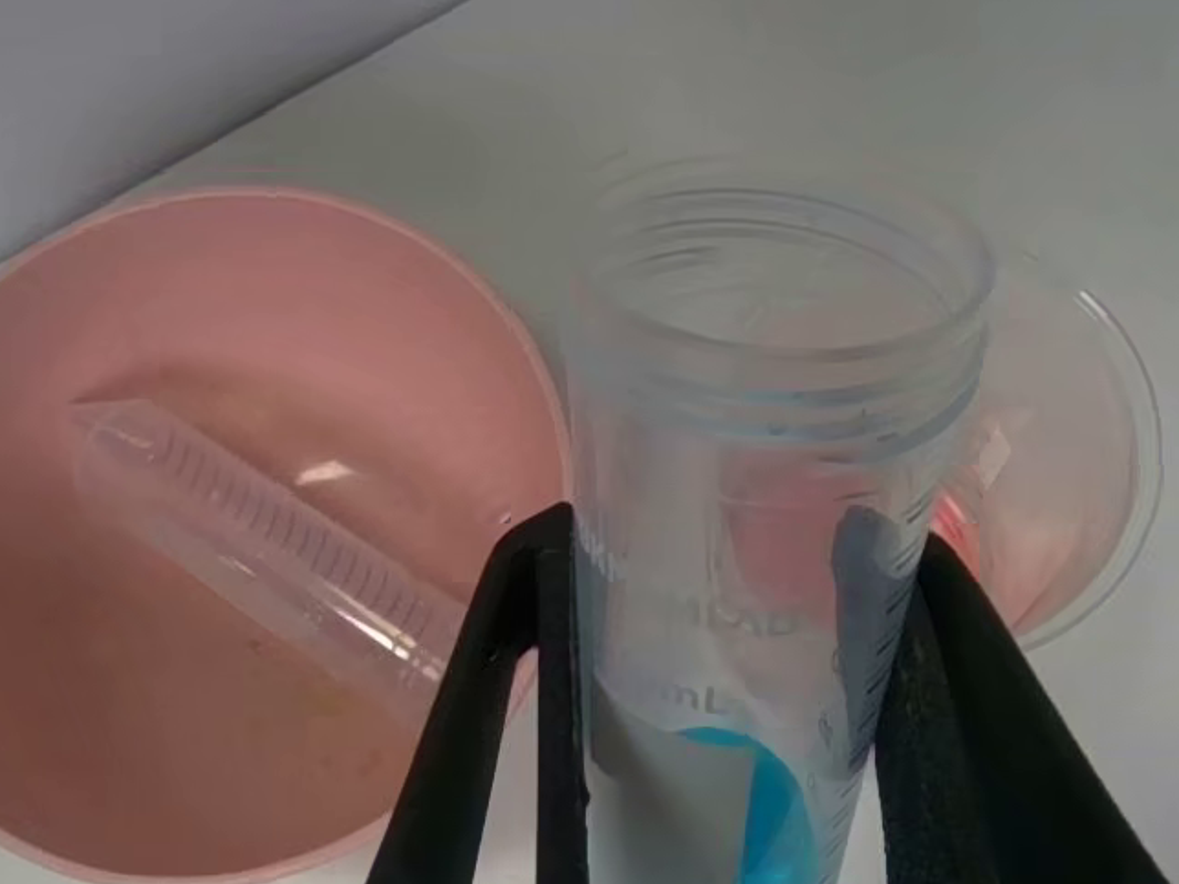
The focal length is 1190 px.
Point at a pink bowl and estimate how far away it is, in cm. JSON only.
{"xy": [119, 727], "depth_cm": 28.3}
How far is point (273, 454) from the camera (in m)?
0.308
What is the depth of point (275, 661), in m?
0.299
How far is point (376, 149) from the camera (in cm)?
34.4
